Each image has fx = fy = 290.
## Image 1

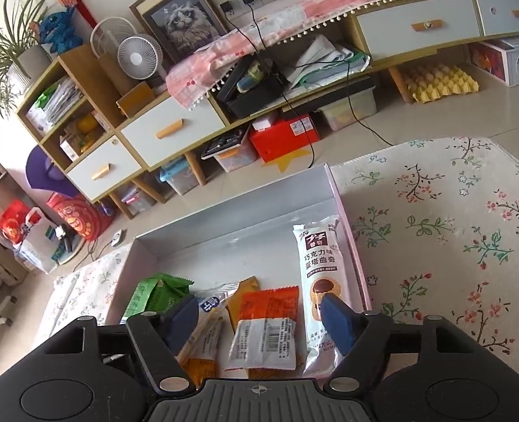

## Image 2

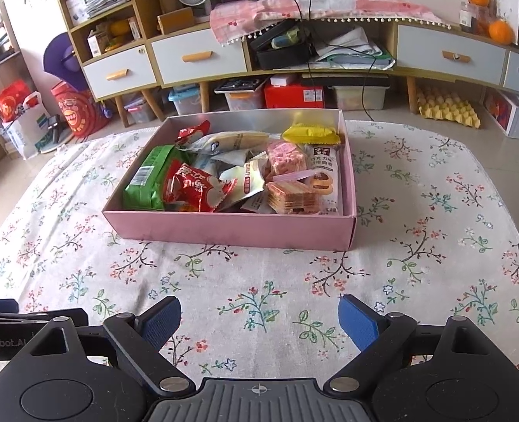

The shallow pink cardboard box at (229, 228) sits 25.8 centimetres from the camera.
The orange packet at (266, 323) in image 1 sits 20.2 centimetres from the camera.
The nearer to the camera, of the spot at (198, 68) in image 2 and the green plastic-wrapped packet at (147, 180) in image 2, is the green plastic-wrapped packet at (147, 180) in image 2.
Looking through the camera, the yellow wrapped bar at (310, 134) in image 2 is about 31.0 centimetres away.
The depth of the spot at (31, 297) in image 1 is 148.3 centimetres.
